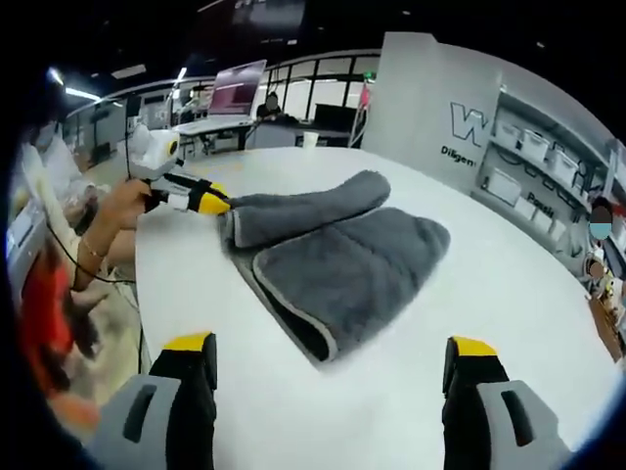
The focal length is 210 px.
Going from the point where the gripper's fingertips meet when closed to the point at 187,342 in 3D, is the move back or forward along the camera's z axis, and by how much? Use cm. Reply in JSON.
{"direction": "back", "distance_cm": 4.7}

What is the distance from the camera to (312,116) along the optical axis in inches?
153.13

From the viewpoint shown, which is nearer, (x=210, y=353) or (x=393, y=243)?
(x=210, y=353)

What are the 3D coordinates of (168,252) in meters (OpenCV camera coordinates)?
(-0.212, 0.011, 0.223)

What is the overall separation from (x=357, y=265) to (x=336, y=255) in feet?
0.098

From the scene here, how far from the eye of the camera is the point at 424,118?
6.880 feet

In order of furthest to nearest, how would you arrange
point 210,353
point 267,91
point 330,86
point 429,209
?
1. point 267,91
2. point 330,86
3. point 429,209
4. point 210,353

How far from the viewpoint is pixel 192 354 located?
0.231ft

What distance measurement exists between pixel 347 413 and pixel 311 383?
39mm

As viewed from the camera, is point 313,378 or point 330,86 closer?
point 313,378

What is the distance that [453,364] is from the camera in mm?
73

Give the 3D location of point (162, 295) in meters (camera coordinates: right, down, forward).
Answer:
(-0.177, 0.056, 0.170)

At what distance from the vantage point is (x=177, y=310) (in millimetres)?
161

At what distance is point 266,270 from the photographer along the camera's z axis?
0.217 m

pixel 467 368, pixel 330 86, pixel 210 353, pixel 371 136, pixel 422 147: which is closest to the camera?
pixel 467 368

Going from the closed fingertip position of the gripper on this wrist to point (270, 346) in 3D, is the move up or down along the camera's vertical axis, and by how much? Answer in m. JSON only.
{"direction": "down", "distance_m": 0.033}

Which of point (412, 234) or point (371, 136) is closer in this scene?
point (412, 234)

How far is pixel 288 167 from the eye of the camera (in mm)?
597

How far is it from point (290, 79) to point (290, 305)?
5.553 m

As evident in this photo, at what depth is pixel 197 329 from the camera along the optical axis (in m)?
0.153

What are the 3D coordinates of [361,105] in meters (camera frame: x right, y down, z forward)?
(0.500, -1.900, 2.330)

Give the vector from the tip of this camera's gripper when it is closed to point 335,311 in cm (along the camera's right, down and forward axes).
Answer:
(-0.2, 0.5, 5.1)

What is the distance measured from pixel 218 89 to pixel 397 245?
949mm

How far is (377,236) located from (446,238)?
0.140 metres

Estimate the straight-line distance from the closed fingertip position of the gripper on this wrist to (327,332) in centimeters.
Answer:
2.6

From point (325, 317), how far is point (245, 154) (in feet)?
2.415

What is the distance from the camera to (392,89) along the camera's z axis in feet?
6.931
